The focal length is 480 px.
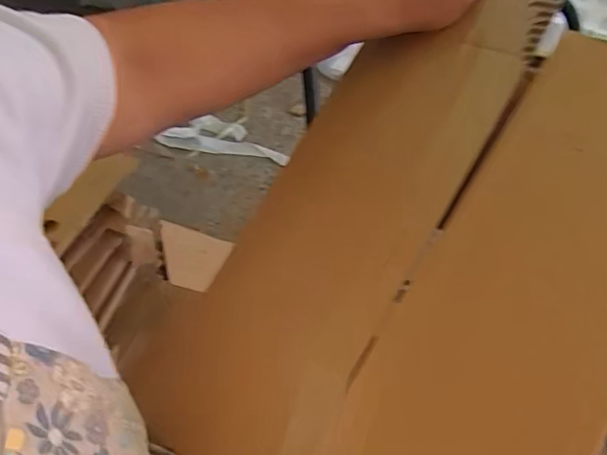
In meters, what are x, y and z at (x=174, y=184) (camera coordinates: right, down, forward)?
(-0.452, -0.157, 1.878)

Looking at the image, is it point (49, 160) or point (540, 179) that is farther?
point (540, 179)

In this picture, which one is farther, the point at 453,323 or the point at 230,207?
the point at 230,207

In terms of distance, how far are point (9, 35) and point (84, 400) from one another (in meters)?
0.188

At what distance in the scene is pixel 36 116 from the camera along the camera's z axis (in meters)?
0.281

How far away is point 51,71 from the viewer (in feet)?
0.934

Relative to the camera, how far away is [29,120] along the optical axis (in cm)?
27.7

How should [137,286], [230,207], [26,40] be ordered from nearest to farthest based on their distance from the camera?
1. [26,40]
2. [137,286]
3. [230,207]

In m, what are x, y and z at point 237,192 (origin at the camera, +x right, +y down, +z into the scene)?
(-0.219, -0.128, 1.799)

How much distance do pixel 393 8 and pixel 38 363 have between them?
0.325 m

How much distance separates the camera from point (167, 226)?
4.712 feet

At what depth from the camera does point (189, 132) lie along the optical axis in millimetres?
1951

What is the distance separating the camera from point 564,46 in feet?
1.128

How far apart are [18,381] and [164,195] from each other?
1.718m

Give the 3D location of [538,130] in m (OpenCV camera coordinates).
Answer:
(0.181, -0.075, 0.344)

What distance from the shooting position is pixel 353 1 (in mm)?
376

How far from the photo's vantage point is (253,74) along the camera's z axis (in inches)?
13.95

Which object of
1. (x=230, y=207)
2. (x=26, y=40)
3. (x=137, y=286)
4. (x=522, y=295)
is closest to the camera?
(x=26, y=40)

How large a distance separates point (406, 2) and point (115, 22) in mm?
203

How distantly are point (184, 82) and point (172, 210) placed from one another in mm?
1554

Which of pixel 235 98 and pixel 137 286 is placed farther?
pixel 137 286

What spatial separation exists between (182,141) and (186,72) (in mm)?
1665

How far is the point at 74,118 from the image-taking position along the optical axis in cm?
30.6
